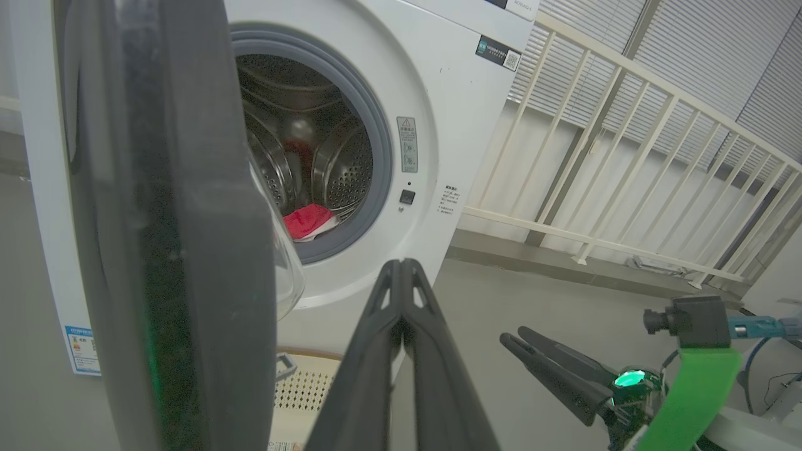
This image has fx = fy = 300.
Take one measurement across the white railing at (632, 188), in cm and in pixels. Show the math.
Physical span ≈ 84.1 cm
Endpoints: (607, 247), (677, 87)
Span in pixels = sqrt((677 - 607)^2 + (247 - 87)^2) = 175 px
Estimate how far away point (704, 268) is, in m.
1.89
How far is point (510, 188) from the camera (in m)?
1.50
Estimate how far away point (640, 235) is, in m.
1.70
